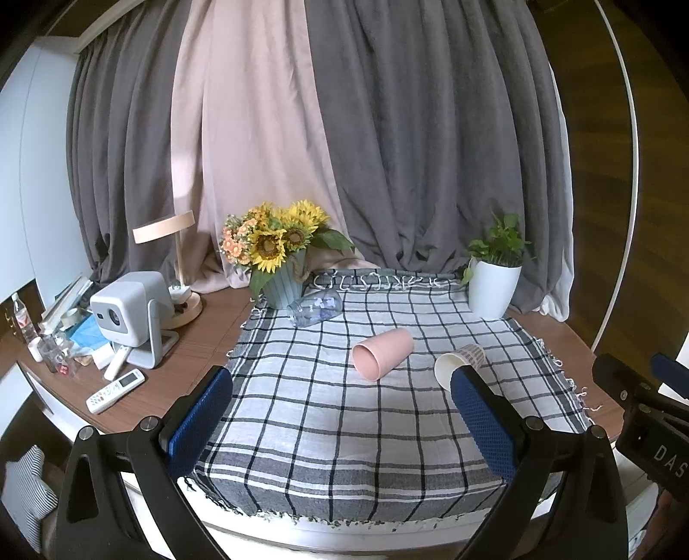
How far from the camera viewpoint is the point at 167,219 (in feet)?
1.682

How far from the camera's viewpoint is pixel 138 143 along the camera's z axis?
558 millimetres

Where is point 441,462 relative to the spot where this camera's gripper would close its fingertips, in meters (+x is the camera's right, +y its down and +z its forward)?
(0.141, 0.203, 0.167)

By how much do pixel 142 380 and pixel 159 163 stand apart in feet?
2.146

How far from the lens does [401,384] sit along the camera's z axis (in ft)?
1.463

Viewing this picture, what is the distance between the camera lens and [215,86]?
51.6 centimetres

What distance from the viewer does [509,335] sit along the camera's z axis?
547mm

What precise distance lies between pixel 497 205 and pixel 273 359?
0.683 metres

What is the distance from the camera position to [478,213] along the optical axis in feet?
2.204

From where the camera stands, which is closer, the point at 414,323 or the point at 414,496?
the point at 414,496

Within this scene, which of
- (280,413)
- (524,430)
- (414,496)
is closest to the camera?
(524,430)

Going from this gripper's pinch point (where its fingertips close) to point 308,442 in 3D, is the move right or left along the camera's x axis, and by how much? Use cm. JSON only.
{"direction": "left", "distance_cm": 4.8}

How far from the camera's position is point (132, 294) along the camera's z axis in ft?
1.351

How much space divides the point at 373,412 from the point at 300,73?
840 mm

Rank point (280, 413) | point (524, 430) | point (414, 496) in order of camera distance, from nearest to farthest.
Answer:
point (524, 430)
point (414, 496)
point (280, 413)

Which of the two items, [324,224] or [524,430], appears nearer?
[524,430]

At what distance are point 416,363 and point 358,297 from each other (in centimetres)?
30.7

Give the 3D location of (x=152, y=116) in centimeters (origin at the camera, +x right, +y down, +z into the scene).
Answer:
(-61.0, -56.5, 54.3)

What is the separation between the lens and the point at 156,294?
1.558ft

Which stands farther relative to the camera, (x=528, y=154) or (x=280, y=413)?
(x=528, y=154)

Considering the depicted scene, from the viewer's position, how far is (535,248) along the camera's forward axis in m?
0.570

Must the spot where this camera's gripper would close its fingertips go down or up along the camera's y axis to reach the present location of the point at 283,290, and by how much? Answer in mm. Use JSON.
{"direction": "up", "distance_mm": 40}

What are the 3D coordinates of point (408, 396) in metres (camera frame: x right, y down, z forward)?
(0.115, 0.178, 0.421)

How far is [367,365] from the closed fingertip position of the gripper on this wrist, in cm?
35.2

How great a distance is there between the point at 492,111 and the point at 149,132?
3.332 ft

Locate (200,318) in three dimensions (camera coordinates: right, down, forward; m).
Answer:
(-0.396, 0.073, 0.667)

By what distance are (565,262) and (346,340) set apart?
667 millimetres
